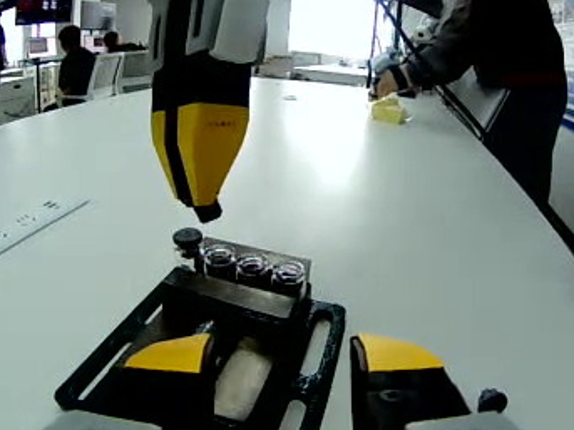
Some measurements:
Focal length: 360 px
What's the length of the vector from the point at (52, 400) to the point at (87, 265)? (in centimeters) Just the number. 14.1
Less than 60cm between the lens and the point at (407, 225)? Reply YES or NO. YES
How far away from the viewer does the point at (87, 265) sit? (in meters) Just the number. 0.268
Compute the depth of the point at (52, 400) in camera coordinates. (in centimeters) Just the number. 14.8
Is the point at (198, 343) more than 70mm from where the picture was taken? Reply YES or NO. YES
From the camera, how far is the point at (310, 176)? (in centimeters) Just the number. 49.4
